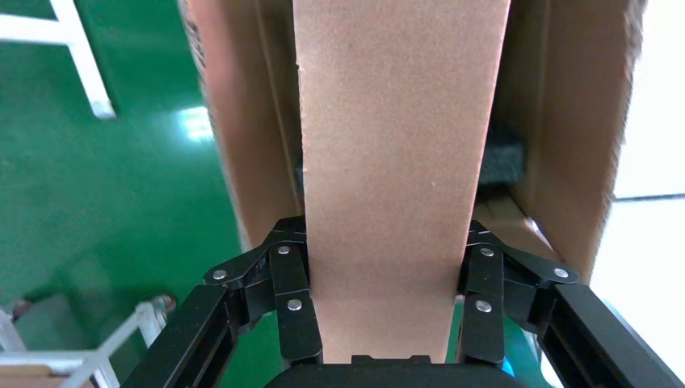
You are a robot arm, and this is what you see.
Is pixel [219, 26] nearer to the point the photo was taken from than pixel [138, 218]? Yes
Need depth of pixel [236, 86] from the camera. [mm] Somewhere near 311 mm.
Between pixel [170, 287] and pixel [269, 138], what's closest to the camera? Pixel [269, 138] is closer.
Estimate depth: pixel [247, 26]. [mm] 332 mm, roughly.
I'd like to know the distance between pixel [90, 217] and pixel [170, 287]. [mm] Around 442 mm, point to point.
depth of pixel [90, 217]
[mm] About 1445 mm.
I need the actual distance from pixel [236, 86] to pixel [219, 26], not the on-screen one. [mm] About 50 mm, straight-line.
